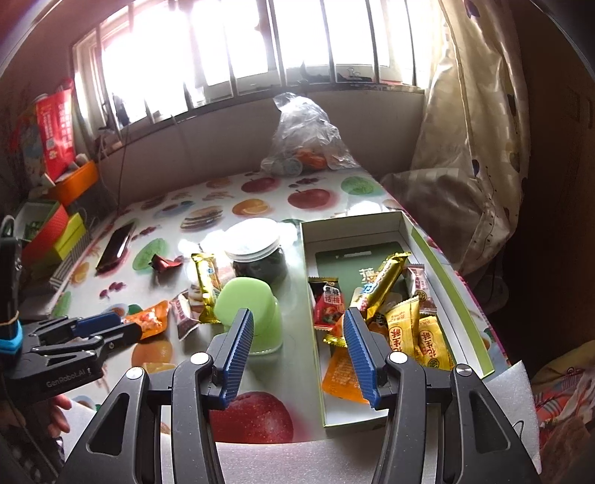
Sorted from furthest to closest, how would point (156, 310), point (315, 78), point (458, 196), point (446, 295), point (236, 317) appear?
point (315, 78), point (458, 196), point (156, 310), point (446, 295), point (236, 317)

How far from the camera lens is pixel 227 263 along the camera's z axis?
0.318m

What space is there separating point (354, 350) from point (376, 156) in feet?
2.252

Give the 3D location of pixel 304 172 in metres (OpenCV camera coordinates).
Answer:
(0.018, -0.169, 0.544)

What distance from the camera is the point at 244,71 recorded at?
0.531m

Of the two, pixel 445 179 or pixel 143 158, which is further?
pixel 143 158

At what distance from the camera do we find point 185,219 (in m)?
0.450

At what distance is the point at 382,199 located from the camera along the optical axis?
1.307ft

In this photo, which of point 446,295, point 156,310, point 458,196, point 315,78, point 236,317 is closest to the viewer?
point 236,317

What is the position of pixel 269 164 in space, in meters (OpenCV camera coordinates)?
(-0.069, -0.190, 0.542)

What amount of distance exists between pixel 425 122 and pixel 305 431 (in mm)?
763

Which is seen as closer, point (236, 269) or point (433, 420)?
point (433, 420)

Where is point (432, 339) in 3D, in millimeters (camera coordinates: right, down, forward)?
(120, 84, 165)

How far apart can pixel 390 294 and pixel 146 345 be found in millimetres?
291

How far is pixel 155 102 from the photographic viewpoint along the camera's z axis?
511 mm

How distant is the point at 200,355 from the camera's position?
0.075m

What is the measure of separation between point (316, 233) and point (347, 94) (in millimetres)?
494

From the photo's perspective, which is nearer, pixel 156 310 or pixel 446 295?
pixel 446 295

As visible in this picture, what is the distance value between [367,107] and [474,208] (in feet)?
1.359

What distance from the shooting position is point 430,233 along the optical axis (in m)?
0.547

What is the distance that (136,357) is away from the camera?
0.202 m

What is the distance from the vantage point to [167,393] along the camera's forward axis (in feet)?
0.194

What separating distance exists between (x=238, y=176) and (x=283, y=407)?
565mm
